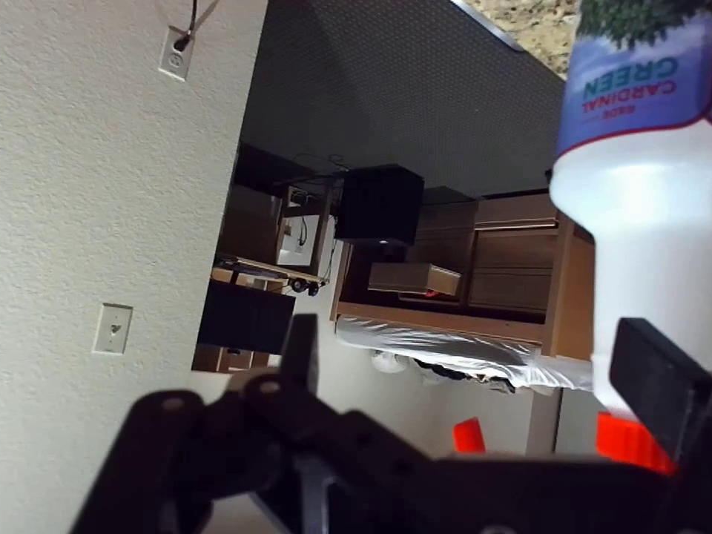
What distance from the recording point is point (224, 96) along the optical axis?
144.4 cm

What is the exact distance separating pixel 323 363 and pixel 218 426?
387.6 cm

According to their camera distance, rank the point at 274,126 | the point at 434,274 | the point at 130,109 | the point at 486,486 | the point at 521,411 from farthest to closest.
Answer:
1. the point at 521,411
2. the point at 434,274
3. the point at 274,126
4. the point at 130,109
5. the point at 486,486

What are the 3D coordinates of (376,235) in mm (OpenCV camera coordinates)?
(128, -197, 3403)

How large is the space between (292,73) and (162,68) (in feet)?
3.296

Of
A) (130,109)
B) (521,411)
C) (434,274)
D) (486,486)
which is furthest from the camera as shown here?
(521,411)

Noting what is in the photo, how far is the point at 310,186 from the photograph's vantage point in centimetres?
398.1

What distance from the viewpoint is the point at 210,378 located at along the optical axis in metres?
3.558

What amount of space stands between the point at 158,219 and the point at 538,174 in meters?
2.131

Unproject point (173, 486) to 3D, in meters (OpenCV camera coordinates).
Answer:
(-0.030, 0.036, 0.091)

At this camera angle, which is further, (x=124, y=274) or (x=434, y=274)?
(x=434, y=274)

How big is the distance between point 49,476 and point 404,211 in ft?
8.181

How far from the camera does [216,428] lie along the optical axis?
110mm

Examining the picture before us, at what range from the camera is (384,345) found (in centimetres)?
355.3

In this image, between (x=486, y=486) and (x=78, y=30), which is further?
(x=78, y=30)

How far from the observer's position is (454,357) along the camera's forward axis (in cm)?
310.5

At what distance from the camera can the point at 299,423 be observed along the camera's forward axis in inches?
3.95

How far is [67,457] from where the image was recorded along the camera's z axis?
1221mm

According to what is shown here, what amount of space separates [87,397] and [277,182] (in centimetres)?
287.8

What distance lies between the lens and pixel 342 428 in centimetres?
9.4

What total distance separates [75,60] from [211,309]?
2146mm

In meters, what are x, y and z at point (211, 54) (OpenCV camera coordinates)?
(-0.370, -0.543, 1.404)
